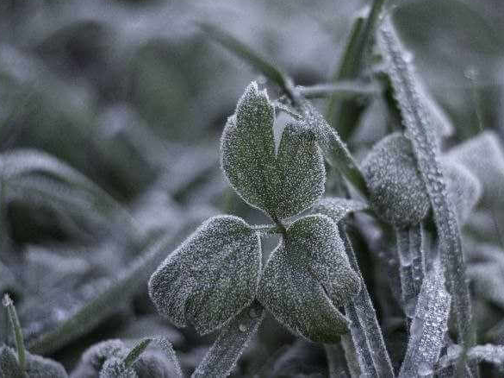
Operator: How far into the scene is the slender blade of grass near [304, 105], counting from the camera?
Robot: 11.2 cm
Operator: Estimate the distance from the camera to the curved grass blade near [429, 173].
Robot: 11.4 cm
Operator: From this vantage point, how far off is the point at [208, 285]?
Robot: 10.5 cm
Operator: What is the depth value of the frost-covered clover plant near [237, 245]?
Robot: 10.6 cm
